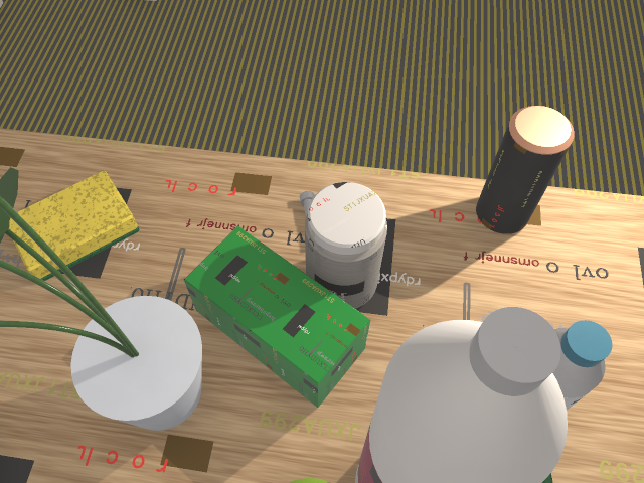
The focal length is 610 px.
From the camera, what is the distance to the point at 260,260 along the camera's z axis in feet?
1.729

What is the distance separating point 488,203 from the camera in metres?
0.594

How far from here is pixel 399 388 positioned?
286 millimetres

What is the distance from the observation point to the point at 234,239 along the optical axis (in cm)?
53.7

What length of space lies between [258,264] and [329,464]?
17.6 cm

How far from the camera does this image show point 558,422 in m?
0.277

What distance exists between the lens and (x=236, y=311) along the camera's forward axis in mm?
502

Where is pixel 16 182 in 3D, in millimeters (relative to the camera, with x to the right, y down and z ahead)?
(-214, -41, 421)

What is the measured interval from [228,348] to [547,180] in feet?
1.054

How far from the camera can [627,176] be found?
170.5cm

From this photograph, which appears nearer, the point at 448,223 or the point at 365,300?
the point at 365,300

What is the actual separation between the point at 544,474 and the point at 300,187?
16.62 inches

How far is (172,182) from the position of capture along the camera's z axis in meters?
0.651

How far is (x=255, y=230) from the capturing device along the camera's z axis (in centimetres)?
62.0

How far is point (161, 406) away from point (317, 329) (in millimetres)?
134

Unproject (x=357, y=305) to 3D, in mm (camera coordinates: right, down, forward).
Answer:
(33, 59, 565)

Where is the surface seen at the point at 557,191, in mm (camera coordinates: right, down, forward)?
(245, -52, 648)

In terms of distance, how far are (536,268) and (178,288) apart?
34.7 cm

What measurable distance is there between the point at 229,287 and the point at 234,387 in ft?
0.306
